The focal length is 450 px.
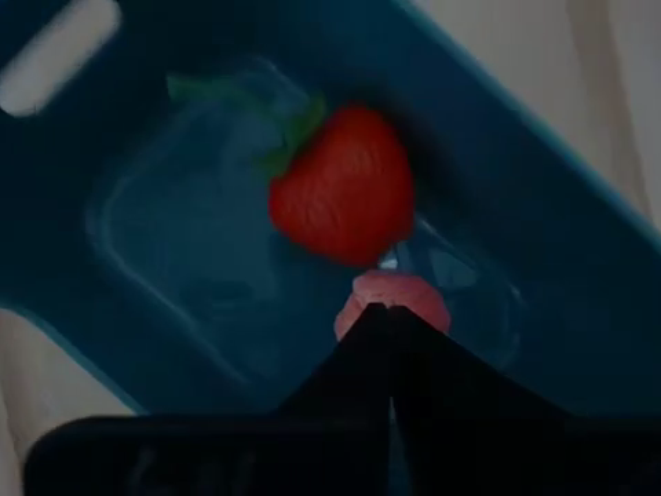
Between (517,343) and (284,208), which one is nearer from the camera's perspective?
(284,208)

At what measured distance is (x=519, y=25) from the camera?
14.6 centimetres

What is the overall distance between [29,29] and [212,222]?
6.4 cm

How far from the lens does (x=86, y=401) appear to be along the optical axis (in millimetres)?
142

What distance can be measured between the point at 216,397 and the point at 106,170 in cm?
7.6

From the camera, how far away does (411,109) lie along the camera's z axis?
0.113 m

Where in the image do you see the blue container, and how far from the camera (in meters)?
(565, 276), 0.121 meters

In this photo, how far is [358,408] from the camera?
5.9 cm

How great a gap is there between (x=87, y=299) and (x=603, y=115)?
174 millimetres

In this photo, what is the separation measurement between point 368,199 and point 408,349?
4.7 centimetres

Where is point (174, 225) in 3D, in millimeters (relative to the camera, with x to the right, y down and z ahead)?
(-48, -7, 140)

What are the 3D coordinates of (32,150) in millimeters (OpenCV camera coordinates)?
(-75, -24, 114)

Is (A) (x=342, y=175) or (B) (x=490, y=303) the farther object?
(B) (x=490, y=303)

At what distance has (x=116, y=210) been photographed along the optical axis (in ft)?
0.457

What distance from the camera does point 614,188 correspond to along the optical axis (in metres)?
0.147

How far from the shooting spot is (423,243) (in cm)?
14.0

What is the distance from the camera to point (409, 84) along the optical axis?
107 millimetres

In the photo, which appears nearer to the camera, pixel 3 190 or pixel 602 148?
pixel 3 190
